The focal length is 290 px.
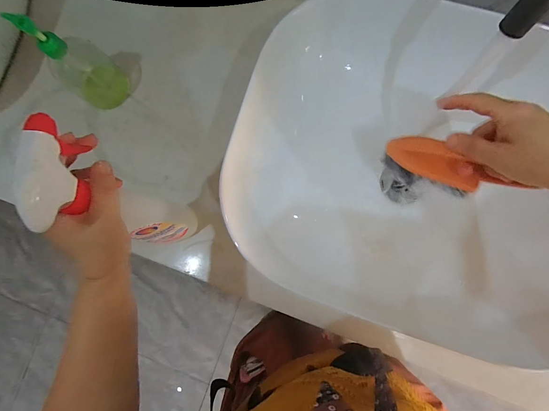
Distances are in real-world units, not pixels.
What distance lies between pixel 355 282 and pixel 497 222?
0.763 ft

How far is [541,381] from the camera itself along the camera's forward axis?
1.380 ft

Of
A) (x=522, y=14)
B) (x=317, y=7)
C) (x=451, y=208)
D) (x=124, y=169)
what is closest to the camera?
(x=522, y=14)

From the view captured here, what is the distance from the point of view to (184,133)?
1.684 ft

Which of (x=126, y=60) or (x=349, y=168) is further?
(x=126, y=60)

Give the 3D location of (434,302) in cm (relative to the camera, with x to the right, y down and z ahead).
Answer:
(22.5, 13.6, 39.8)

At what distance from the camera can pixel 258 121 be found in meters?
0.39

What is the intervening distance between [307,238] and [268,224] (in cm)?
6.6

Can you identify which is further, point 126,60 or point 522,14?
point 126,60

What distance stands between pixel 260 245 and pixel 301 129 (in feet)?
0.61

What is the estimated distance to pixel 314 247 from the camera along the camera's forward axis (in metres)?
0.43

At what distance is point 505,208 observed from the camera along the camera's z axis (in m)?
0.42

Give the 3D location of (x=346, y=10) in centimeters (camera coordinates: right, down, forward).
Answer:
(9.4, -25.7, 38.1)

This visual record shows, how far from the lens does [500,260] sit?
41.1 centimetres

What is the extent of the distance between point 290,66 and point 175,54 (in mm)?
241

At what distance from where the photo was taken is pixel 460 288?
41.0 cm

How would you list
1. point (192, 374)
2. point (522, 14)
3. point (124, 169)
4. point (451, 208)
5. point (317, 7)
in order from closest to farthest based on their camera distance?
1. point (522, 14)
2. point (317, 7)
3. point (451, 208)
4. point (124, 169)
5. point (192, 374)

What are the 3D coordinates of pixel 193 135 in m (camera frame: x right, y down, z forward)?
(-0.143, -0.124, 0.512)

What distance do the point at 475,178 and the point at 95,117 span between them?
1.908 ft

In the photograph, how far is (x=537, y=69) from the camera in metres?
0.39

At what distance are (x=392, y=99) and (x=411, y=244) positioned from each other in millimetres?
225

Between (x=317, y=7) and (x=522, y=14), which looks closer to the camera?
(x=522, y=14)

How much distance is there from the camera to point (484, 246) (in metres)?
0.42
